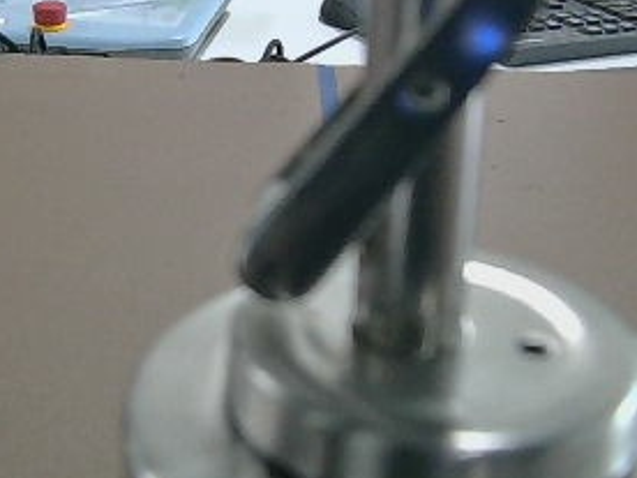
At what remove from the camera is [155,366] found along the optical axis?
20.6cm

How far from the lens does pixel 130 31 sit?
35.45 inches

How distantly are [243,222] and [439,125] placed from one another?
0.309 meters

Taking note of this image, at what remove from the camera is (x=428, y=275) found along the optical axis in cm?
18.2

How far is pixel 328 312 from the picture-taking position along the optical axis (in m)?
0.194

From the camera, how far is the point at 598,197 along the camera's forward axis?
0.513 meters

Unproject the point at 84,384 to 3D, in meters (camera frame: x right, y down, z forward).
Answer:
(-0.079, 0.049, 0.358)

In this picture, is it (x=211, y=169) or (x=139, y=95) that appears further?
(x=139, y=95)

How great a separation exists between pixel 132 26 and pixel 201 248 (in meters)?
0.520

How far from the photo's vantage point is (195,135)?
54.4 cm

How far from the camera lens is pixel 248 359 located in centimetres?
18.4

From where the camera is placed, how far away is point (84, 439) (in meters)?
0.334

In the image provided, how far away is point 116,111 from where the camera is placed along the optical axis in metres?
0.564

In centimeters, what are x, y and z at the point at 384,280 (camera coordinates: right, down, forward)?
(1.1, 0.7, 18.3)

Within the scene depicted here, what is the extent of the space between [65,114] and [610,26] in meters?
0.630

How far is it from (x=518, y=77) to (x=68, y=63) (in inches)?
10.59

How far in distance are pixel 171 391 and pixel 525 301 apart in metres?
0.066

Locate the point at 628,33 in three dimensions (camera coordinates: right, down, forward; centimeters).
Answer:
(28.4, -19.0, 100.9)

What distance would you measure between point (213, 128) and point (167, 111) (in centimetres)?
3.2
